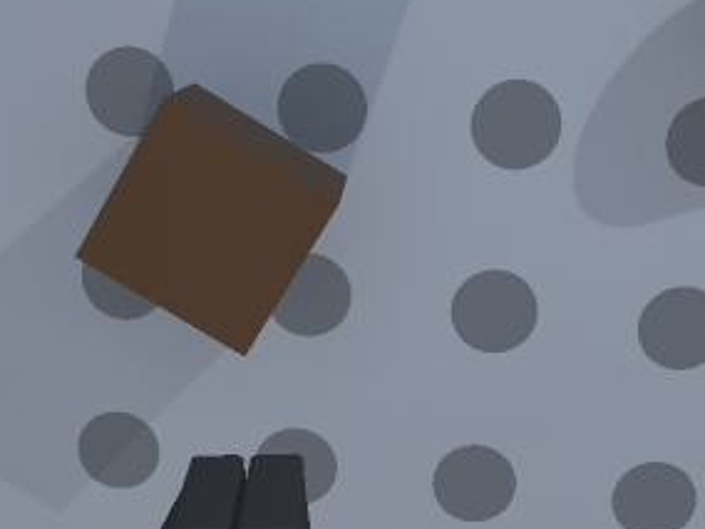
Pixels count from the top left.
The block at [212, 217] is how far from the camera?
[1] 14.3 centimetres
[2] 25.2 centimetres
[2]
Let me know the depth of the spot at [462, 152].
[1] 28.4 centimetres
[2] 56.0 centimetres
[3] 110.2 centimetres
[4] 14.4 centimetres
[1]
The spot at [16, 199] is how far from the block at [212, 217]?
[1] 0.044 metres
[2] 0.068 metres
[2]
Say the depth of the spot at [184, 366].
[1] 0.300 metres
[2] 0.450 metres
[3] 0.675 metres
[1]
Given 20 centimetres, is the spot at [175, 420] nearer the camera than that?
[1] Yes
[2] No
[2]
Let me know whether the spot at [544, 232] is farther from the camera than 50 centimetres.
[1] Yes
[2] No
[2]
